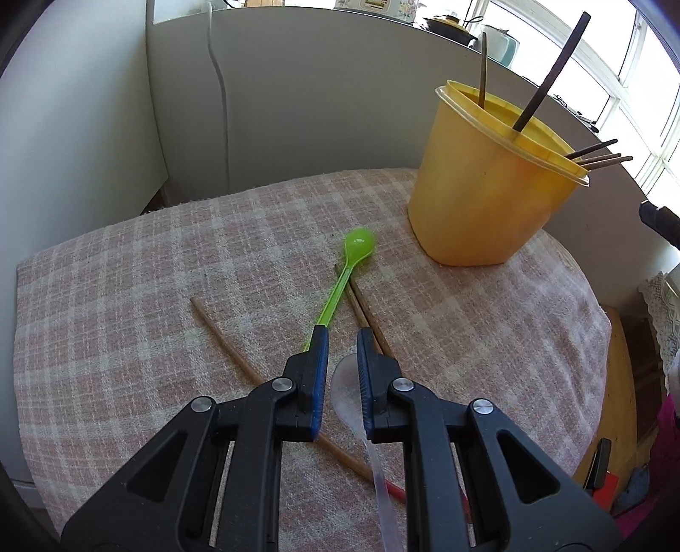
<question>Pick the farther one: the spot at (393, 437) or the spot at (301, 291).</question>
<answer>the spot at (301, 291)</answer>
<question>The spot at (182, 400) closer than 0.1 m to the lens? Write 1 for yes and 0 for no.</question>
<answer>0</answer>
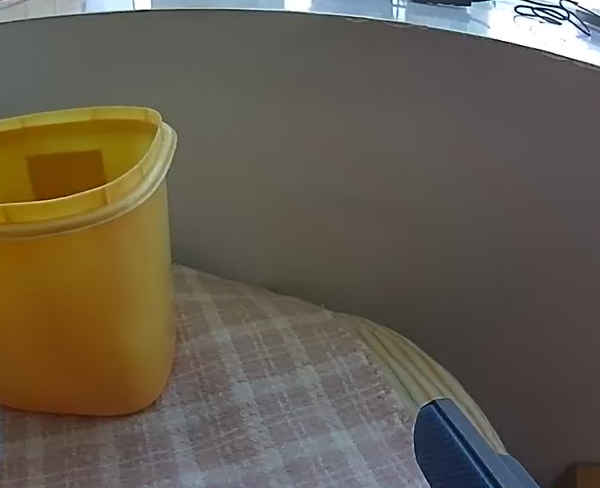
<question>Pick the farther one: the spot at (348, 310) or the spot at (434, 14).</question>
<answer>the spot at (348, 310)</answer>
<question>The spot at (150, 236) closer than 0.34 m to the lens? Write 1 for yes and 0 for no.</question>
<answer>1</answer>
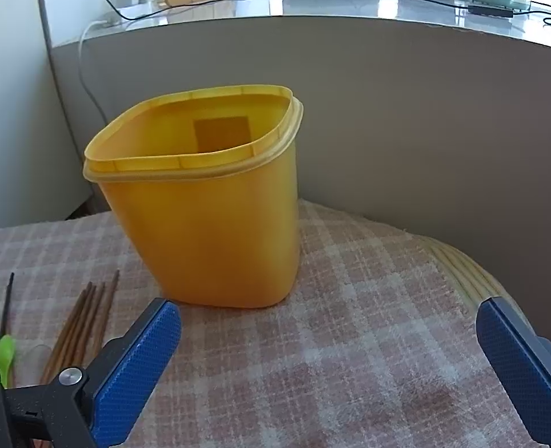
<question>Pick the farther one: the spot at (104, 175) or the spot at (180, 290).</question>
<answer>the spot at (180, 290)</answer>
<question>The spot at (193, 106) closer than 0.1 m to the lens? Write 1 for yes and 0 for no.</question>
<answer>0</answer>
